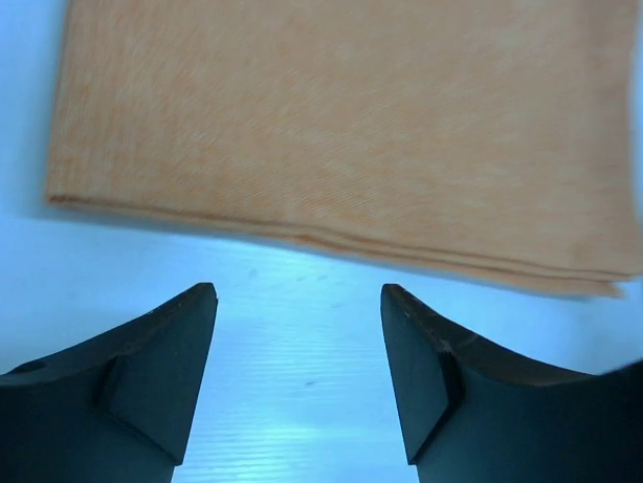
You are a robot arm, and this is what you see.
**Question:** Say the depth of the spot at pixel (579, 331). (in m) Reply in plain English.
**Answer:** Maybe 0.353 m.

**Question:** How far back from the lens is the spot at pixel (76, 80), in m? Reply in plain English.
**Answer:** Estimated at 0.177 m.

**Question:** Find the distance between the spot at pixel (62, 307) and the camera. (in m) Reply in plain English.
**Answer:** Its depth is about 0.190 m.

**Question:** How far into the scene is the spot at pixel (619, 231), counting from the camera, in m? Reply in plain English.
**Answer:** The depth is 0.351 m.

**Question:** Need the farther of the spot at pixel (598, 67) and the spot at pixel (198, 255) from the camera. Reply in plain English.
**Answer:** The spot at pixel (598, 67) lies farther out.

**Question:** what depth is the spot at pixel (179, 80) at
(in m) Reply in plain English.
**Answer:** Roughly 0.207 m from the viewpoint.

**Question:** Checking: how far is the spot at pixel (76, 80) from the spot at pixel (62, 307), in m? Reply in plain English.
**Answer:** It comes to 0.103 m.

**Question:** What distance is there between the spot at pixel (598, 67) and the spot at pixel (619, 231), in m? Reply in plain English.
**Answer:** Somewhere around 0.153 m.

